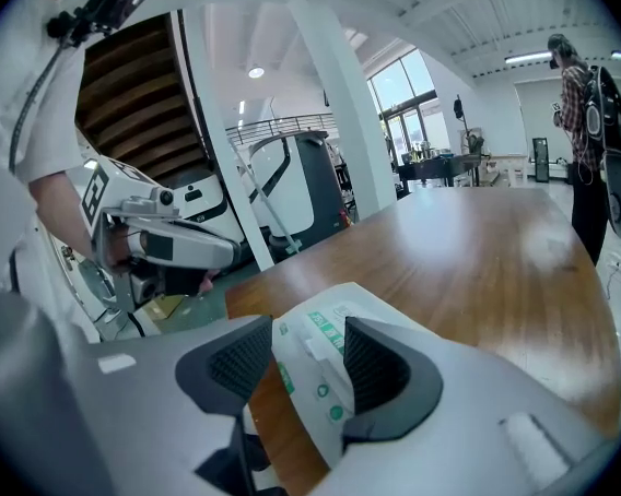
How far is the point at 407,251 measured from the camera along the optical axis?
30.4cm

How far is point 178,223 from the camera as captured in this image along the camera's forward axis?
156mm

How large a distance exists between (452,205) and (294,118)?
799.1 cm

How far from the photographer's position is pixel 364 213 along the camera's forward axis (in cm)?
120.7

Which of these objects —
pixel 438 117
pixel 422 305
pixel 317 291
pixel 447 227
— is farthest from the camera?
pixel 438 117

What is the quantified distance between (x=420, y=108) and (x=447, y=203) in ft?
21.844

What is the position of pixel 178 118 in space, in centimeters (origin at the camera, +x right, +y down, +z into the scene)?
(-154.6, -149.7, 127.0)

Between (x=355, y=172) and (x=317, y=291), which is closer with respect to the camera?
(x=317, y=291)

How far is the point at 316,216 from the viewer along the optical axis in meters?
1.356

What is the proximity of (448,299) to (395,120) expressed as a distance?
7.502 meters

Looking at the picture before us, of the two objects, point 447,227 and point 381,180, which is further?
point 381,180

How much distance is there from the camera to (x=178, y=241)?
10.8 centimetres

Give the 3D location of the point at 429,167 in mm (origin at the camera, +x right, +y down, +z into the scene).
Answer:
(948, -621, 1062)

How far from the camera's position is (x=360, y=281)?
27.4cm

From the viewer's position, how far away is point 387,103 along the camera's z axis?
185.19 inches

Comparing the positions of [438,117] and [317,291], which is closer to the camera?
[317,291]

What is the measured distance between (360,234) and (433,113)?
6716 millimetres

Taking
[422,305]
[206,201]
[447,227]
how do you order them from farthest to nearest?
[206,201]
[447,227]
[422,305]

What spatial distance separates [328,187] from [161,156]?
214.7 cm

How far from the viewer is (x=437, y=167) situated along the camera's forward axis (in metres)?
0.999

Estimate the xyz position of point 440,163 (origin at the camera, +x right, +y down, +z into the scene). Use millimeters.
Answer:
(981, -618, 966)

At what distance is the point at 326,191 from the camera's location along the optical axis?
1.340m

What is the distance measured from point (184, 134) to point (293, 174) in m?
1.715
